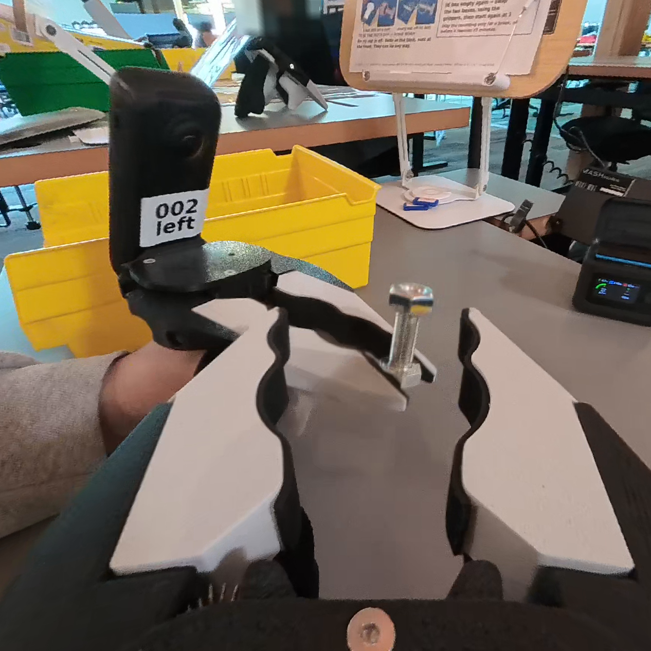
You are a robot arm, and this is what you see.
- farther target (point (x=56, y=25), point (x=602, y=534)): Point (x=56, y=25)
- more remote of point (x=415, y=73) and point (x=439, y=433): Point (x=415, y=73)
- point (x=124, y=168) camera range: 20 centimeters
- range to point (x=629, y=480): 7 centimeters
- point (x=56, y=25) / point (x=124, y=168) distance: 50 centimeters
- measured depth of point (x=168, y=141): 20 centimeters
- real distance point (x=168, y=141) to point (x=415, y=73): 47 centimeters
